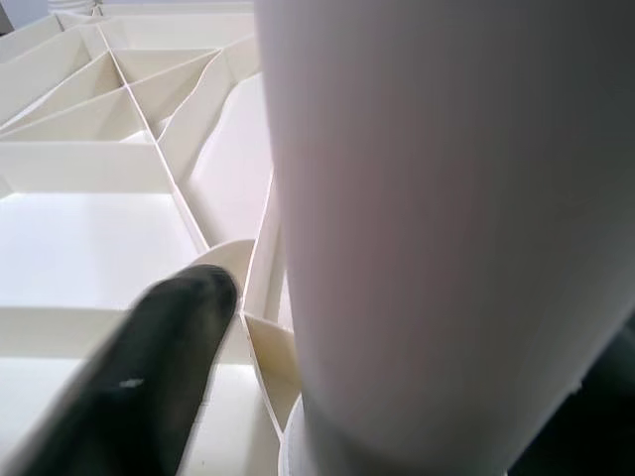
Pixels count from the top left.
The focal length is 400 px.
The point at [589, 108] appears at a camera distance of 4.3 centimetres.
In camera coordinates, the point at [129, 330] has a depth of 6.4 centimetres.
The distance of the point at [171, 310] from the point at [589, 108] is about 6.6 centimetres.
